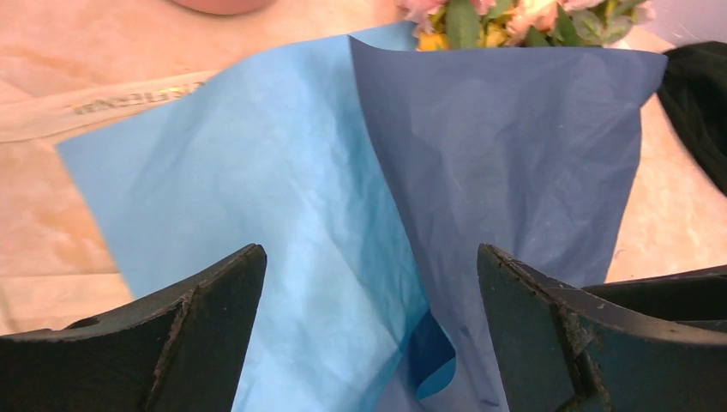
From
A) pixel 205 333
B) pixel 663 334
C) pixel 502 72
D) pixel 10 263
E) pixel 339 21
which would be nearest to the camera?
pixel 663 334

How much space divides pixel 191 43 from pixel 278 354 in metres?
0.25

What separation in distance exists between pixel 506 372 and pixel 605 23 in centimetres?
32.7

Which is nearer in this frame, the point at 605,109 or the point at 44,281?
the point at 44,281

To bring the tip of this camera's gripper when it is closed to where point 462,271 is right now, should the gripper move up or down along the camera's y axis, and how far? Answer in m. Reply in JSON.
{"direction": "down", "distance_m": 0.030}

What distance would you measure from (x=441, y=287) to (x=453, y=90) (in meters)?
0.15

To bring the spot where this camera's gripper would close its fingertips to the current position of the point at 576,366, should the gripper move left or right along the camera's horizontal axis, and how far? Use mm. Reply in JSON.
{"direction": "right", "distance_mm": 44}

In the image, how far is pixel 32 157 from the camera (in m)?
0.24

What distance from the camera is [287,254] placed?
0.28 metres

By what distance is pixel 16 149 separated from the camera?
24.0 centimetres

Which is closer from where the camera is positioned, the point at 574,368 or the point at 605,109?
the point at 574,368

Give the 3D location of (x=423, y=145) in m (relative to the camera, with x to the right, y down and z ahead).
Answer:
(0.040, -0.046, 0.281)

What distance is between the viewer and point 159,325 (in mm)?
76

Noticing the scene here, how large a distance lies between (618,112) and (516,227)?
145 millimetres

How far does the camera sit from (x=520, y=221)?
0.30 meters

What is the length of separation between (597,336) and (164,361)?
88 mm

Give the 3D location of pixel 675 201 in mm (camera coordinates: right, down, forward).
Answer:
(369, -6, 441)

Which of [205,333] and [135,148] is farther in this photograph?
[135,148]

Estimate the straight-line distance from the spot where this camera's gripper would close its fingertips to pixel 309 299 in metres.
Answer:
0.14

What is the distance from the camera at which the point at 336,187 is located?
0.30 m

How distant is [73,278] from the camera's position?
0.759ft

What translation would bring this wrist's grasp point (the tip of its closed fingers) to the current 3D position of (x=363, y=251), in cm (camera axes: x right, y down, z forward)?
(-0.5, 1.7, 14.7)

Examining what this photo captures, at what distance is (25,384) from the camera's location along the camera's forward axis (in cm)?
5.1

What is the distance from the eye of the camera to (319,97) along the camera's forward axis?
0.32 metres

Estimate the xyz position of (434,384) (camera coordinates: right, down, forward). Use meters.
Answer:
(0.047, 0.129, 0.267)

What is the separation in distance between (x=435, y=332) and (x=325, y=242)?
0.11 metres

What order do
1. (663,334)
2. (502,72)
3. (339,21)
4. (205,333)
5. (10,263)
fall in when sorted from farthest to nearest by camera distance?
(339,21)
(502,72)
(10,263)
(205,333)
(663,334)
